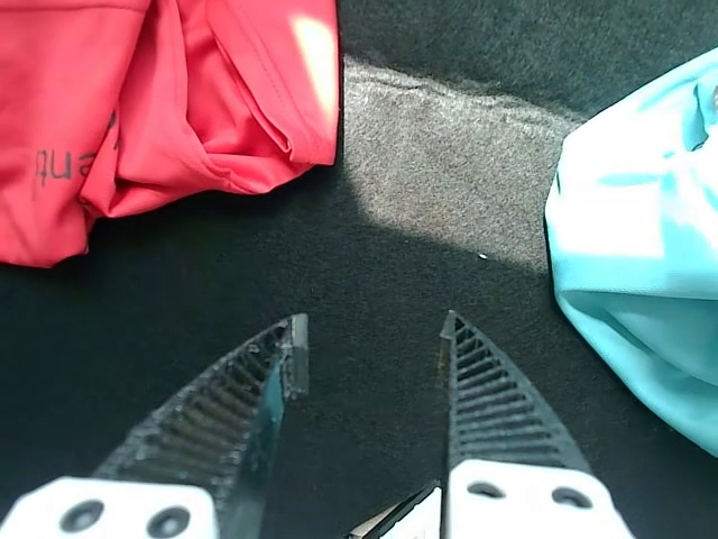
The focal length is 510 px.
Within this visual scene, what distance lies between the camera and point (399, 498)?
0.280 metres

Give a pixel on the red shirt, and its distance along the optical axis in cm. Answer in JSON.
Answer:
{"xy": [169, 101], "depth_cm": 24.0}

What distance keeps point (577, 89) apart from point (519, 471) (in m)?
0.219

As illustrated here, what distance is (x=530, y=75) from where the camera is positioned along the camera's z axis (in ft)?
0.813

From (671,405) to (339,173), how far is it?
0.203 m

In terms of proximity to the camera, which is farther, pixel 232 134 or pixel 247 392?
pixel 232 134

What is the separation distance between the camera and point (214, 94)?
25.3 cm

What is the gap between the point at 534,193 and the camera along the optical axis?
0.255 m

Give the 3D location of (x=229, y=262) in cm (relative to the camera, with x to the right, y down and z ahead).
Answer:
(-6.4, 0.0, 27.7)

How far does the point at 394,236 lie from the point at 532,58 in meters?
0.108

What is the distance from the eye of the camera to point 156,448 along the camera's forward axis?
87mm

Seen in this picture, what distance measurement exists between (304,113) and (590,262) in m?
0.155

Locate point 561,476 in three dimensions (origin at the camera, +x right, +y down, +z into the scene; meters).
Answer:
(0.034, 0.034, 0.080)

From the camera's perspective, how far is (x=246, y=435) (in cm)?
9.2

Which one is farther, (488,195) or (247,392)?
(488,195)

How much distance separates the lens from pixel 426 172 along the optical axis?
0.850 feet

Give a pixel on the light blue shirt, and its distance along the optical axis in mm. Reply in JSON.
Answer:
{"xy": [640, 248], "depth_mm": 238}

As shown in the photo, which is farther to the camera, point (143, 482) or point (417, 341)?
point (417, 341)

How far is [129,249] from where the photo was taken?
0.930 ft
